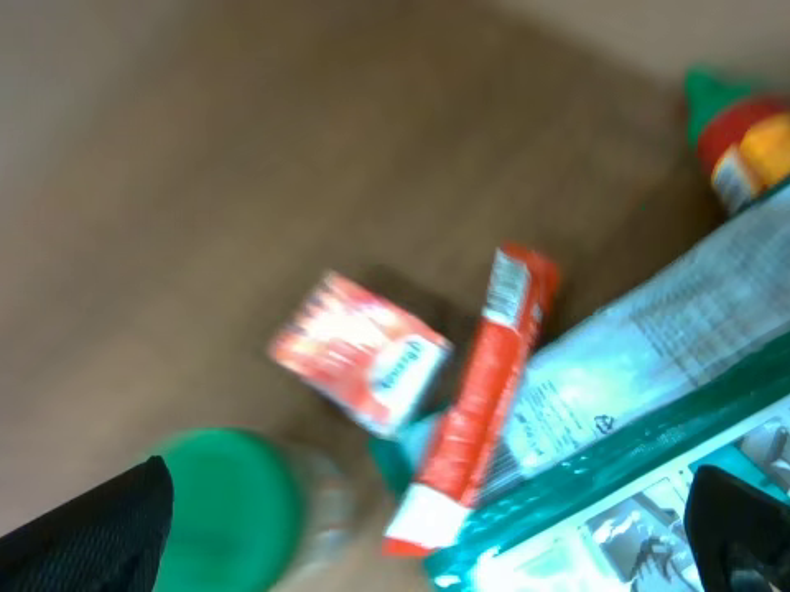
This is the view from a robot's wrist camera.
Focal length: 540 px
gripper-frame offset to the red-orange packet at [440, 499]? right by 0.4 cm / down by 8.4 cm / forward by 8.1 cm
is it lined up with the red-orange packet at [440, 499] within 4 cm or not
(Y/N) N
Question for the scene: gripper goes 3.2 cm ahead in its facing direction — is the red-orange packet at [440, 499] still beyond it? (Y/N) Y
